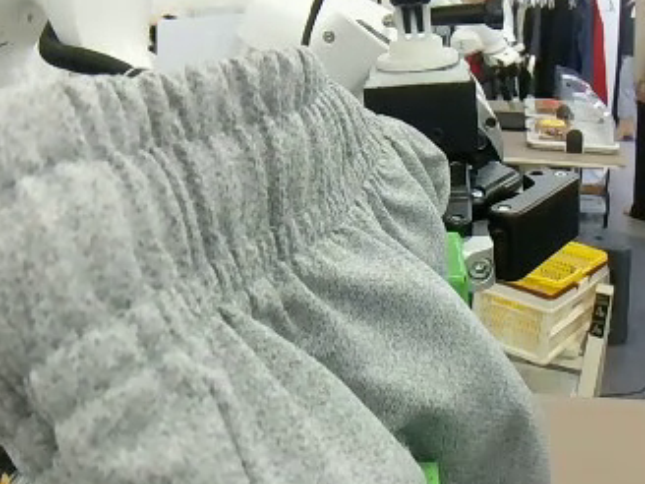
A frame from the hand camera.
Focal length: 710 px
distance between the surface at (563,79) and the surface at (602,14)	1.79 m
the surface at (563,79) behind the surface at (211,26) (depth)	0.63 m
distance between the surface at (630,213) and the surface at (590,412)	3.86 m
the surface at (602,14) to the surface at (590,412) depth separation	3.30 m
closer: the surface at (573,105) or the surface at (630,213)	the surface at (573,105)
